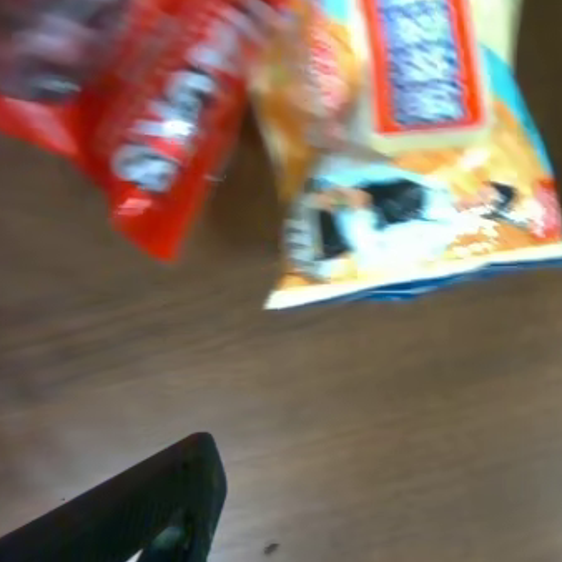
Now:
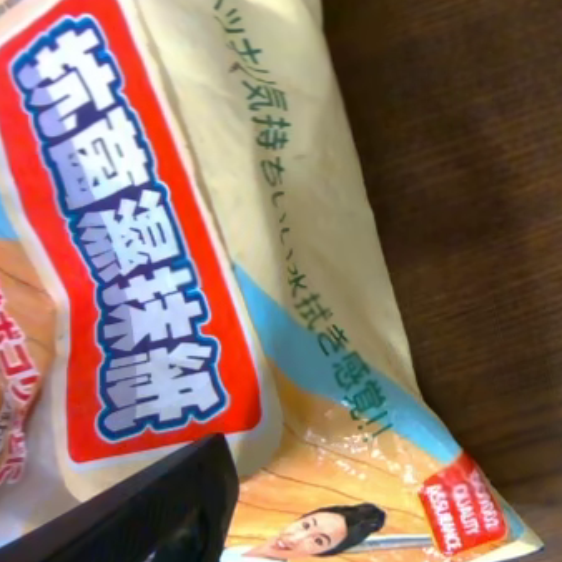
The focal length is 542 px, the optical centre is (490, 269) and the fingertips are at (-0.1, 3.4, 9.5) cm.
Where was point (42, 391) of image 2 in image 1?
[349, 103]
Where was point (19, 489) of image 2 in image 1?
[340, 148]
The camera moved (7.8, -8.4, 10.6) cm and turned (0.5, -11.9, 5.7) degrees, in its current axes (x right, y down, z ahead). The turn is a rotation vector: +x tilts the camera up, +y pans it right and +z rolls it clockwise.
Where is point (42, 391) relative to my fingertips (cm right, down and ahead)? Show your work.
Match in image 1: (349, 103)
Lens distortion: small
With the camera's turn undone = (349, 103) rotated by (-0.5, 11.9, -5.7) degrees = (450, 122)
Disparity in x = 450 - 42 = 408 px
Pixels from centre = 450 - 490 = -40 px
Depth = (focal length · move right - pixels from centre · move ahead) / disparity = (542 · 7.8 - (-40) · 10.6) / 408 = (4227.6 - (-424)) / 408 = 4651.6 / 408 = 11.4 cm
Right of the camera ≈ -9.6 cm
Down from the camera ≈ 2.6 cm
Offset = (right, down, depth) - fingertips = (-9.6, 2.6, 11.4) - (-0.1, 3.4, 9.5) = (-9.5, -0.8, 1.9) cm
Would closing now pinch that exact spot? no
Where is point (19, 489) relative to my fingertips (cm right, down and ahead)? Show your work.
Match in image 1: (340, 148)
Lens distortion: small
With the camera's turn undone = (340, 148) rotated by (-0.5, 11.9, -5.7) degrees = (446, 167)
Disparity in x = 446 - 19 = 427 px
Pixels from centre = 446 - 490 = -44 px
Depth = (focal length · move right - pixels from centre · move ahead) / disparity = (542 · 7.8 - (-44) · 10.6) / 427 = (4227.6 - (-466.4)) / 427 = 4694 / 427 = 11.0 cm
Right of the camera = (x - centre x) · depth / focal length = (19 - 490) · 11.0 / 542 = -9.6 cm
Down from the camera = (y - centre y) · depth / focal length = (489 - 269) · 11.0 / 542 = 4.5 cm
Offset = (right, down, depth) - fingertips = (-9.6, 4.5, 11.0) - (-0.1, 3.4, 9.5) = (-9.5, 1.1, 1.5) cm
Would closing now pinch that exact spot? no
